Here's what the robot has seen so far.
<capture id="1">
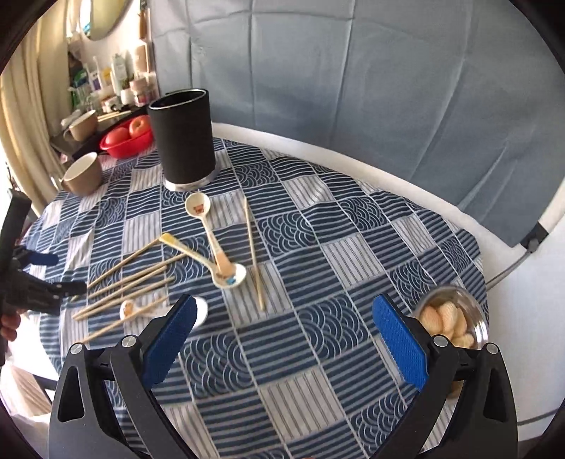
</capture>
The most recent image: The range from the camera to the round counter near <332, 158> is 45.9 centimetres.
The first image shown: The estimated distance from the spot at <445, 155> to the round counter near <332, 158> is 25.5 centimetres.
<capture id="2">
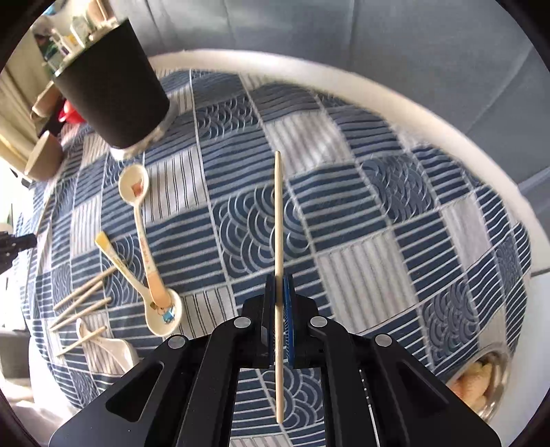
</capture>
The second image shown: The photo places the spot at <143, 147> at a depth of 21.7 centimetres.
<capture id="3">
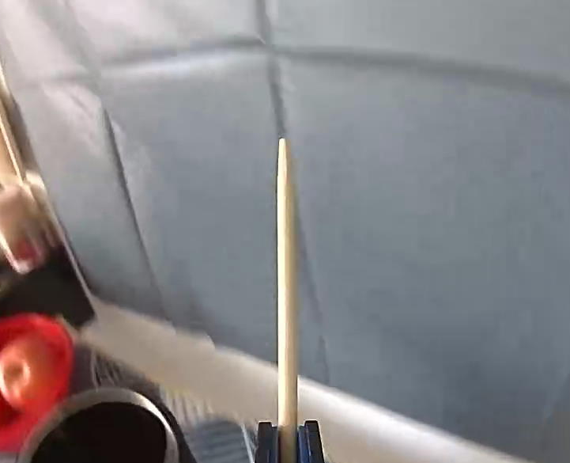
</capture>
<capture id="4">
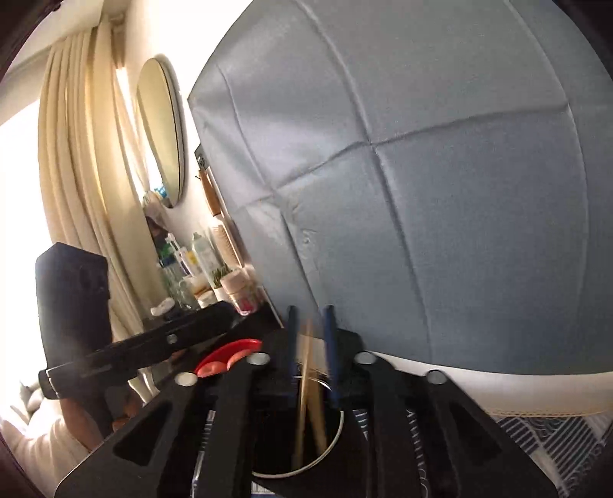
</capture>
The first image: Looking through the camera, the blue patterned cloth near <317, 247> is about 31.0 centimetres away.
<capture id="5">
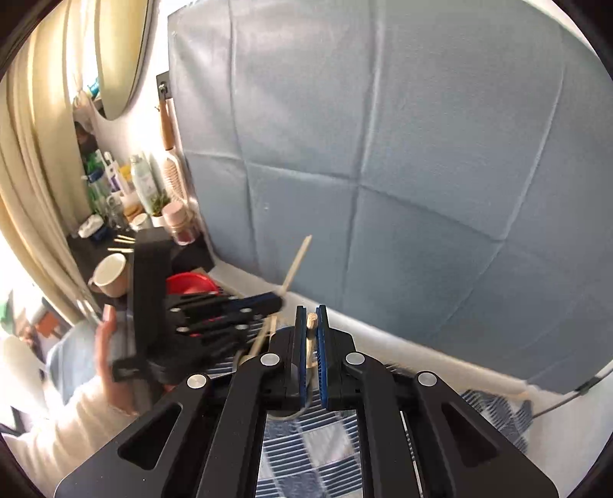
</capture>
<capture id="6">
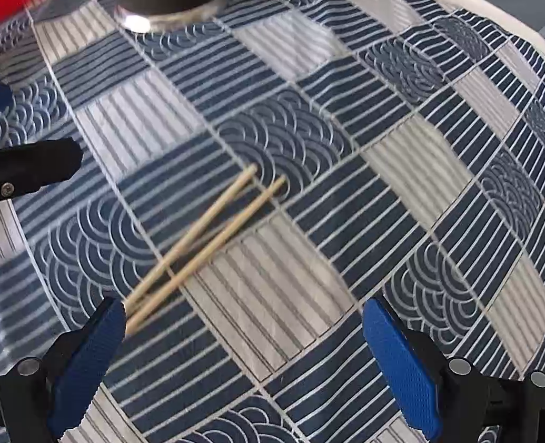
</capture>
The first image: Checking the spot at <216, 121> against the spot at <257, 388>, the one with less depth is the spot at <257, 388>.
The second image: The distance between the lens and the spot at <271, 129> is 21.0 centimetres.
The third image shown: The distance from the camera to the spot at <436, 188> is 26.7 centimetres.
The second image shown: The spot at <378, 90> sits 22.1 centimetres from the camera.
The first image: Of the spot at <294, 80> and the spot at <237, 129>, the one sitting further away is the spot at <237, 129>.
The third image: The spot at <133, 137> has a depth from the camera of 40.0 centimetres.
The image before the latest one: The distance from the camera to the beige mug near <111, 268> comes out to 41.7 centimetres.
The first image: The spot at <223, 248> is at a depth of 29.7 centimetres.
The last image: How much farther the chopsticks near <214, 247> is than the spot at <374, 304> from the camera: 7.2 centimetres.
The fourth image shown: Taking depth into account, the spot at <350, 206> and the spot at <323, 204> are 4.3 centimetres apart.
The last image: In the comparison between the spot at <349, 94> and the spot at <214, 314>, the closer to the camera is the spot at <214, 314>.
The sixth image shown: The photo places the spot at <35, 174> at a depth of 9.2 centimetres.
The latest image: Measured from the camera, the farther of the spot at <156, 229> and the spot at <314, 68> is the spot at <314, 68>.
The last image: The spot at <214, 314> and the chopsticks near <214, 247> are 3.8 centimetres apart.
